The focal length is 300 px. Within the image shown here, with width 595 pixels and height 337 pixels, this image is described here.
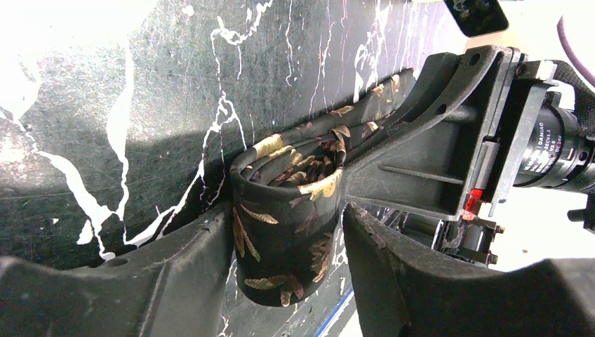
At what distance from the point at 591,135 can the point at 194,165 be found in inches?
9.28

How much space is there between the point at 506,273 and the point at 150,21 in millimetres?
112

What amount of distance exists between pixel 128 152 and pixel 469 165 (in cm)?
17.1

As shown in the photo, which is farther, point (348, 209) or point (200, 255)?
point (348, 209)

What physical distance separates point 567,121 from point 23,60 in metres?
0.262

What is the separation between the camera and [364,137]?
248 millimetres

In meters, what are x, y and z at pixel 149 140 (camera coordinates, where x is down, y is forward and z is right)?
(-0.011, 0.107, -0.050)

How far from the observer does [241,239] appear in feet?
0.435

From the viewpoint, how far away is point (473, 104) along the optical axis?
173 millimetres

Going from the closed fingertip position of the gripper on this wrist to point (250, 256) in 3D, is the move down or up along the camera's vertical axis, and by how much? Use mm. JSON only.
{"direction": "down", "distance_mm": 19}

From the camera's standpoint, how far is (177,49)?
0.352 feet

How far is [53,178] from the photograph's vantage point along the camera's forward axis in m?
0.085

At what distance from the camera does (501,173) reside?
0.170 metres

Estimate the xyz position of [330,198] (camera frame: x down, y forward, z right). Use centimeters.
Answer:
(1.1, 12.9, 1.6)

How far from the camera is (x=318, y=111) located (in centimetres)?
20.4

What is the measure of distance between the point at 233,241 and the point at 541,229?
2.513 feet

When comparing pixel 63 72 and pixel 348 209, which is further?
pixel 348 209

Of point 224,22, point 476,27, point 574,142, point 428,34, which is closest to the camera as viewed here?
point 224,22

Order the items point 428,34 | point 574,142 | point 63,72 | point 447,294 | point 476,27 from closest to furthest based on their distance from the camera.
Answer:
1. point 447,294
2. point 63,72
3. point 574,142
4. point 476,27
5. point 428,34

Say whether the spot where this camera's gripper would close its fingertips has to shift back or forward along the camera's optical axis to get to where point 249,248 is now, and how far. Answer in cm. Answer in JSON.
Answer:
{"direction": "back", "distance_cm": 2.0}

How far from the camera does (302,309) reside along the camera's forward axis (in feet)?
0.875

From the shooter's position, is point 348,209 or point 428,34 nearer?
point 348,209

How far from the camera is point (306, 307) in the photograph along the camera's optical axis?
0.275 metres

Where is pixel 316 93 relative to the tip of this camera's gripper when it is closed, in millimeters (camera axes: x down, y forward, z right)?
(-68, 47, 18)

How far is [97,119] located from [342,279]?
0.318 m

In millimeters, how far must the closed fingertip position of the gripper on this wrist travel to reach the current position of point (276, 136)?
40

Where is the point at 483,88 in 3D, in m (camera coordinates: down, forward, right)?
(-0.047, 0.168, 0.107)
